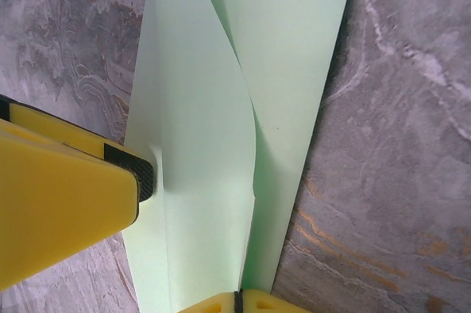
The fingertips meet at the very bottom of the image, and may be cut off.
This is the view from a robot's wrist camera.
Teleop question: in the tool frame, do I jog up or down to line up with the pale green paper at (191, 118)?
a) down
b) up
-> b)
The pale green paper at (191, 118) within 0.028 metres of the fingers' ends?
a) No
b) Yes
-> a)
